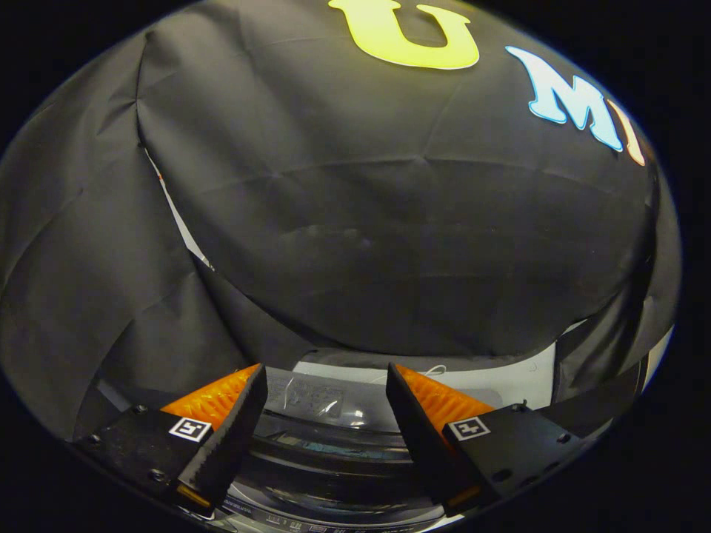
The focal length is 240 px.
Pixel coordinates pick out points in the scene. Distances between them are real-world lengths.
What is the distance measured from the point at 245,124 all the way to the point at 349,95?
7.37 inches

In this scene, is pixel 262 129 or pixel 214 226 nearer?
pixel 262 129

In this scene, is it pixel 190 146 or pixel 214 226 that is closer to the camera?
pixel 190 146

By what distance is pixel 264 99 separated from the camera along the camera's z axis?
0.281 metres

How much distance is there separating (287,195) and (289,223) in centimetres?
6.2

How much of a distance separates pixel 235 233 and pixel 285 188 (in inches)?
6.28

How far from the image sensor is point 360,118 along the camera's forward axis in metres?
0.310

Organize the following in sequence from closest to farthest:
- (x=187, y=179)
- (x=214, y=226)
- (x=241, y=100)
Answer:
(x=241, y=100), (x=187, y=179), (x=214, y=226)

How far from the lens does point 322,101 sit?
0.290 m

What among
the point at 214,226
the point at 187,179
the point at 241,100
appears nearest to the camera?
the point at 241,100

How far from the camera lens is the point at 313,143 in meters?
0.340

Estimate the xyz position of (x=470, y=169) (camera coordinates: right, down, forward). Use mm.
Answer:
(205, -191, 347)

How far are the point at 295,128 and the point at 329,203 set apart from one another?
0.167 m

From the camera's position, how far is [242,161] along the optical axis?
354mm

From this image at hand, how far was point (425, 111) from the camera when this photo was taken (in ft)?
0.960

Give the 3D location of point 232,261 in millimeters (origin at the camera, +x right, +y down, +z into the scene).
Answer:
(-274, -13, 488)

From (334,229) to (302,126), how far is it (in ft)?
0.733

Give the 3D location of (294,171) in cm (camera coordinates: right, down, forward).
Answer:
(-10.1, -18.9, 37.1)

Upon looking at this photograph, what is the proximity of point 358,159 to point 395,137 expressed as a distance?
0.255 ft

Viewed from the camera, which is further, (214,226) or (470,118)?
(214,226)

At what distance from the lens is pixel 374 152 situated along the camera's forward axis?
13.64 inches

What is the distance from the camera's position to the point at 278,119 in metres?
0.309

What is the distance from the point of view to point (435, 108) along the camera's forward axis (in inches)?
11.27
